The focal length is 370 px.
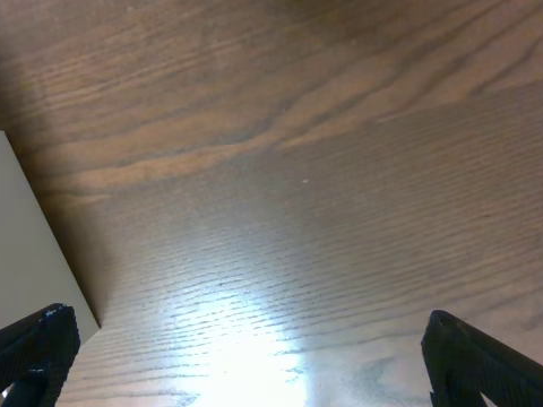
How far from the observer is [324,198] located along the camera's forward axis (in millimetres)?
284

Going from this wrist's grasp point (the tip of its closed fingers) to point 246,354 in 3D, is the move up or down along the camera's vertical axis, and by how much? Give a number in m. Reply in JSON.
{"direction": "down", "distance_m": 0.090}

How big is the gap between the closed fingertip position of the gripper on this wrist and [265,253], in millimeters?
196

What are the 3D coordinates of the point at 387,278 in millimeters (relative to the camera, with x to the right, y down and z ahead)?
(89, 58, 289)

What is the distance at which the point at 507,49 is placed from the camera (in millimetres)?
266

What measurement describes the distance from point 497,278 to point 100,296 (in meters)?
0.315

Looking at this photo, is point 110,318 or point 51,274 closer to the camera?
point 51,274

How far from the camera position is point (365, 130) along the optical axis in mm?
276

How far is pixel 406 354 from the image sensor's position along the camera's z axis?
296mm

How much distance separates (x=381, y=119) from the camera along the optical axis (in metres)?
0.275

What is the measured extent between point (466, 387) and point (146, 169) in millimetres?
257

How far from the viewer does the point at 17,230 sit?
10.09 inches

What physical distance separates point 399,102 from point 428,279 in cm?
13.5

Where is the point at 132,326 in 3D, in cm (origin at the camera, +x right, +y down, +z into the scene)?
(-11.7, 10.4, 30.2)

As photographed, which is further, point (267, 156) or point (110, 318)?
point (110, 318)

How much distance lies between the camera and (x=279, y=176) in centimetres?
28.3

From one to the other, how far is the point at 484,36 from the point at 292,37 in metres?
0.134

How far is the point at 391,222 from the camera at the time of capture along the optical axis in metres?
0.284

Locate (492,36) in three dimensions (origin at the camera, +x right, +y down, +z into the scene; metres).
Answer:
(0.154, -0.117, 0.266)

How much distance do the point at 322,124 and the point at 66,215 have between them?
22.0cm

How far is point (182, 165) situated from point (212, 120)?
0.138 ft

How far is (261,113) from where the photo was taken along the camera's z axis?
0.910 feet

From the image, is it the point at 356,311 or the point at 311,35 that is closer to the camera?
the point at 311,35

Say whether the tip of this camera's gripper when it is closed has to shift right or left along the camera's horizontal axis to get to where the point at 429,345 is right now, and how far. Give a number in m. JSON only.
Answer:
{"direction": "right", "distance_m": 0.047}

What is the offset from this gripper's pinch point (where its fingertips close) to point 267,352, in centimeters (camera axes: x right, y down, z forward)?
(0.3, 8.7, 20.6)
